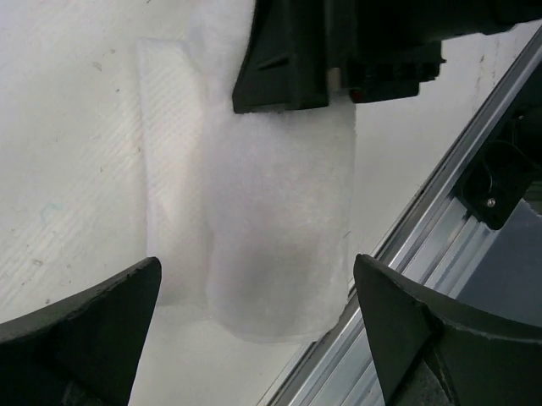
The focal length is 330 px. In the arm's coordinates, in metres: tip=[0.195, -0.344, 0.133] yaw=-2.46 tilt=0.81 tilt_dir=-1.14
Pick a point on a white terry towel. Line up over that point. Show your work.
White terry towel: at (273, 171)
Going straight down, the gripper lands at: (240, 241)
Offset right in the picture ≈ 0.016 m
Offset up in the picture ≈ 0.041 m
Picture right, in the arm's axes = (cos(yaw), sin(yaw)) = (cos(-2.46), sin(-2.46)) = (-0.777, -0.630)
Picture up, in the arm's axes = (-sin(yaw), cos(yaw)) = (0.630, -0.777)
Move = offset right · picture right + offset up · picture up = 0.016 · (-0.777, -0.630) + 0.041 · (0.630, -0.777) = (0.013, -0.042) m
Target = tip + move = (0.195, -0.344) + (0.013, -0.042) = (0.208, -0.386) m
Length of the move = √(0.013² + (-0.042)²) = 0.044 m
Already lined up (within 0.02 m)? 0.044 ≥ 0.02, so no
